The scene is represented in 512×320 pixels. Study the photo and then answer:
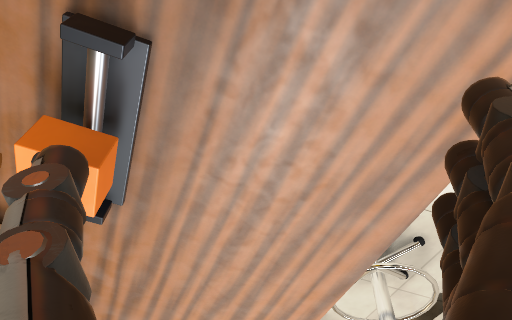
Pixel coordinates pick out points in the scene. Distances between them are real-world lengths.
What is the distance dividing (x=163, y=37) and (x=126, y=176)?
0.205 metres

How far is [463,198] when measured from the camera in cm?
10.8

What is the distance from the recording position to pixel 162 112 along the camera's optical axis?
44.3 centimetres

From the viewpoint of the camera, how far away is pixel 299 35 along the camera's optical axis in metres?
0.374

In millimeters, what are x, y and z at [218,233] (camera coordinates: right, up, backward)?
(-60, -117, -577)

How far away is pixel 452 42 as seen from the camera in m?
0.369

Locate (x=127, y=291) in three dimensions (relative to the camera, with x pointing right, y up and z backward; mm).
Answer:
(-249, -254, -701)

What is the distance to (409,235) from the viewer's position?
1.637m

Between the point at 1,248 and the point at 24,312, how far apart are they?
0.023 m

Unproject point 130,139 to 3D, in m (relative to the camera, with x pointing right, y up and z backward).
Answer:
(-0.158, 0.026, -0.457)

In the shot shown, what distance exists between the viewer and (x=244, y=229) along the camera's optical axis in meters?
0.567

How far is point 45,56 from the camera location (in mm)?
407

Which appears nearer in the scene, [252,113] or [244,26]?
[244,26]

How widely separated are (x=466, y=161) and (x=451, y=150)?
0.011 metres

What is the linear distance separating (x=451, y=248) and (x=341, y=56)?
30.1cm

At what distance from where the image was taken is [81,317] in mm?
76

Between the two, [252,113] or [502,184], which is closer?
[502,184]

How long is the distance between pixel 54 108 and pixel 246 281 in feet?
1.378

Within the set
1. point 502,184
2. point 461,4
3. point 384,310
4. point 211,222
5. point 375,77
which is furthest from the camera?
point 384,310

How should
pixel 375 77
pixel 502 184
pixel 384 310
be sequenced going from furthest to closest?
pixel 384 310, pixel 375 77, pixel 502 184

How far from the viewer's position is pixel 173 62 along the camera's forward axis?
1.318 feet

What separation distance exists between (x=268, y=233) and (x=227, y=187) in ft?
0.367

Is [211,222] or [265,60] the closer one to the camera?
[265,60]
